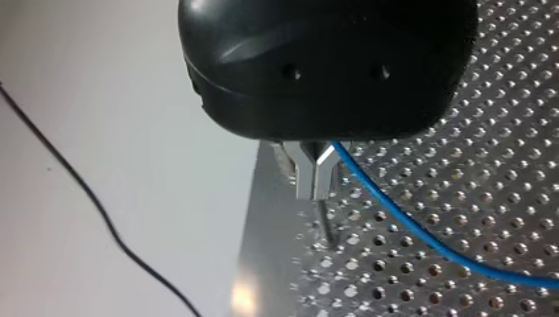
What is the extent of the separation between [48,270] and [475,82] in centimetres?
42.3

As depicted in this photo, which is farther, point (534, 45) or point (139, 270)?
point (534, 45)

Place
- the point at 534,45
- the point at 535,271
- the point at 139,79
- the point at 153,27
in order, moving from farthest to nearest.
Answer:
1. the point at 153,27
2. the point at 139,79
3. the point at 534,45
4. the point at 535,271

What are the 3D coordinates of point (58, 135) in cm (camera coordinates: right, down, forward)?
(-24.6, -3.9, 43.9)

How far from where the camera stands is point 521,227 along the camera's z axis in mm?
301

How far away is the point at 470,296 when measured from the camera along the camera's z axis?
0.286 m

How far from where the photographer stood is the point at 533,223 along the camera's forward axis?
0.300 metres

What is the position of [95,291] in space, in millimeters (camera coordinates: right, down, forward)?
(-162, 103, 346)

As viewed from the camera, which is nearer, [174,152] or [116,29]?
[174,152]

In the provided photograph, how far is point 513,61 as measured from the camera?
1.206ft

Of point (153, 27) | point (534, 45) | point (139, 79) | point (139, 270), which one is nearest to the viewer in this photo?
point (139, 270)

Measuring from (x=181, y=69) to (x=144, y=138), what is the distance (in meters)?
0.094

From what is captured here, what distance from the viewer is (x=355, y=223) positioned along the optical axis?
1.064 feet

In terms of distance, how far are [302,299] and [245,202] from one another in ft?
0.322

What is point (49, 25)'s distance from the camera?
53.1 cm

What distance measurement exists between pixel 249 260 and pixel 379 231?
0.106 meters

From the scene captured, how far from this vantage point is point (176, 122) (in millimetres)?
418

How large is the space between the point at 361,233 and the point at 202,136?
186 mm

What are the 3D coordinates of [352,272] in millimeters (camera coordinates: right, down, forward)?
(53, 78, 307)

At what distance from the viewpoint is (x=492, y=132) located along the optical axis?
339 millimetres

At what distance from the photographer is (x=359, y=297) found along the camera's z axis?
0.298m

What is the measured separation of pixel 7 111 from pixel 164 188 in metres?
0.238

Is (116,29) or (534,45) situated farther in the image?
(116,29)
